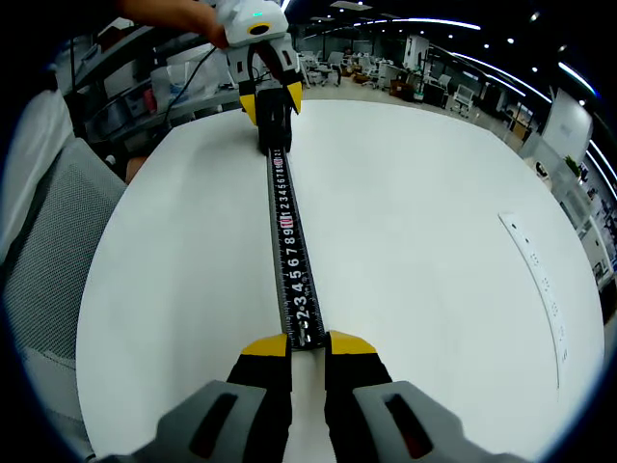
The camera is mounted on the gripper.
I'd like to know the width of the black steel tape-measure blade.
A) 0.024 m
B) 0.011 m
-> A)
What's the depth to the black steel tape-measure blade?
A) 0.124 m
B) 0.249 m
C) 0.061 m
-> A)
